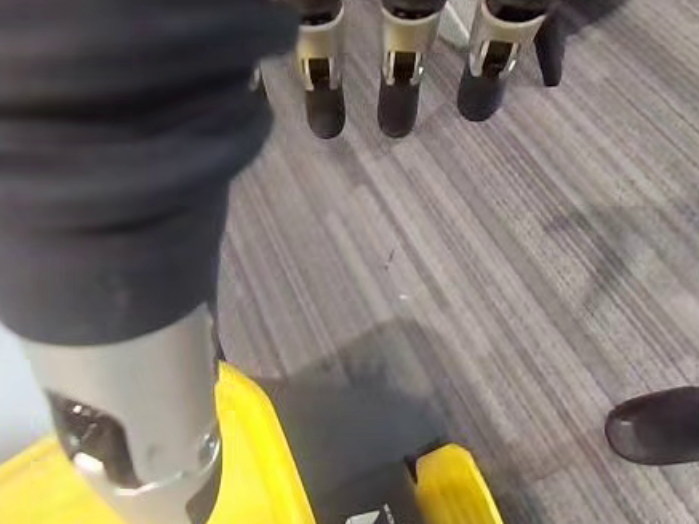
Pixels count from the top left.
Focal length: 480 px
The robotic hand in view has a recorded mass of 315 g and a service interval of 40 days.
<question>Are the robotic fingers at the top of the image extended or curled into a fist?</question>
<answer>The robotic fingers at the top appear extended.</answer>
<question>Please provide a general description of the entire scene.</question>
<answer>The view looks down past parts of a robotic hand with metallic segments and dark fingertips toward a grey, streaked floor surface. A large dark and silver cylindrical part fills the left side, and bright yellow and black parts appear along the bottom. Soft shadows fall across the floor.</answer>
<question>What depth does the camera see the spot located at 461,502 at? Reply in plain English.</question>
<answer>The spot located at 461,502 sits about 551 mm away.</answer>
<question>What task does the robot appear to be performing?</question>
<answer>Possibly reaching toward a yellow object</answer>
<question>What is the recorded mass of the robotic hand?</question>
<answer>315 g</answer>
